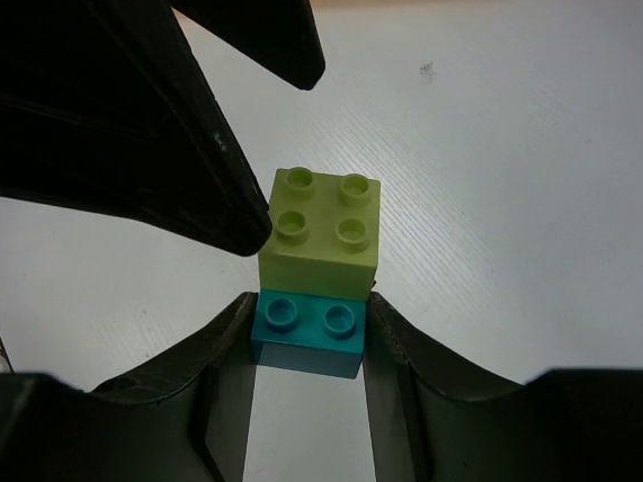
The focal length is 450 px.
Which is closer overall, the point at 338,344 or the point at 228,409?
the point at 228,409

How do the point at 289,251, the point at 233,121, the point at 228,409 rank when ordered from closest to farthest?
the point at 228,409 < the point at 289,251 < the point at 233,121

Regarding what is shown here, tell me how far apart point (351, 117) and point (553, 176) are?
166 mm

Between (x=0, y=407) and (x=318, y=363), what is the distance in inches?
4.01

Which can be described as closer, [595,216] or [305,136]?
[595,216]

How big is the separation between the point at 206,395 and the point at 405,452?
0.03 m

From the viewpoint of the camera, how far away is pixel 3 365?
1.198 feet

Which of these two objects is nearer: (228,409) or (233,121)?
(228,409)

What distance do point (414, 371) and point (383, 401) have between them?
1.7cm

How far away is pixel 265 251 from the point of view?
115mm

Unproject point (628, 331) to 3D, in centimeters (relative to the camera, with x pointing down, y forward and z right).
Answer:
(5.9, 29.3, 20.1)

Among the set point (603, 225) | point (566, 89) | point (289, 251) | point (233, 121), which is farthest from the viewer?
point (233, 121)

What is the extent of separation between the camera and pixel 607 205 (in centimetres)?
32.2

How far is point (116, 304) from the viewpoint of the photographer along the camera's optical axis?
36.5cm

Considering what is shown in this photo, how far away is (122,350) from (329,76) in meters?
0.29

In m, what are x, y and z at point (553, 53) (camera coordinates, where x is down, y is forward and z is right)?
(-0.156, 0.369, 0.192)

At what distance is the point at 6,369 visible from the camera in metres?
0.36

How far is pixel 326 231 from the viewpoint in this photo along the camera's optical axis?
12.0cm

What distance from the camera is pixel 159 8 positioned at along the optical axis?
70 mm

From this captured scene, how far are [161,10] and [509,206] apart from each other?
312 millimetres

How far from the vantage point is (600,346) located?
0.29 m

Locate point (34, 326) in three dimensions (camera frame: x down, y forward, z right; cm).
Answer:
(7.3, 37.3, -24.8)

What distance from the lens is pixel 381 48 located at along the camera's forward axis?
401 millimetres
